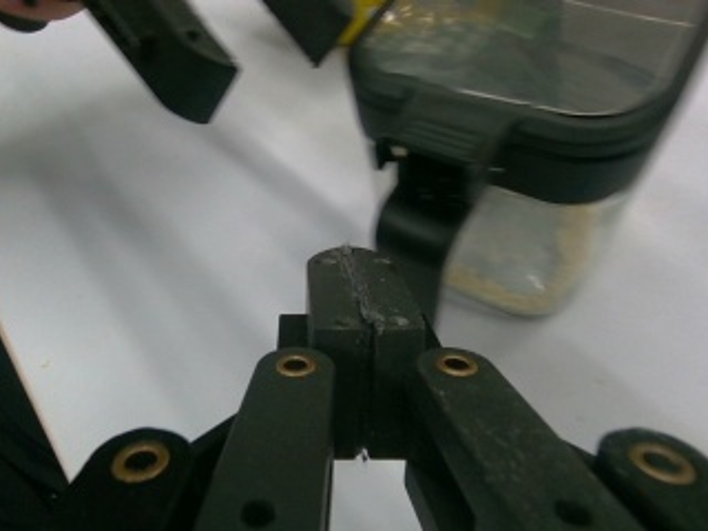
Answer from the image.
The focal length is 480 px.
For my depth test, please say which of the point at (246, 138) and the point at (487, 105) is the farther object.
(A) the point at (246, 138) (B) the point at (487, 105)
A

I'm trying to figure out if the point at (288, 47) or the point at (299, 171) is closer to the camera. Which?
(A) the point at (299, 171) (B) the point at (288, 47)
A

Please tell me the depth of the point at (7, 151) as seen from the camera.
(A) 1036 millimetres (B) 529 millimetres (C) 270 millimetres (D) 2026 millimetres
C

what depth is the point at (423, 472) at
(A) 114 millimetres (B) 73 millimetres
B

How far away from the viewer does the point at (153, 498) sit?
(A) 49 millimetres (B) 91 millimetres (C) 172 millimetres (D) 26 millimetres
A

Can you estimate how far the point at (299, 171) is from the point at (153, 498)?
(A) 323 millimetres (B) 187 millimetres
B

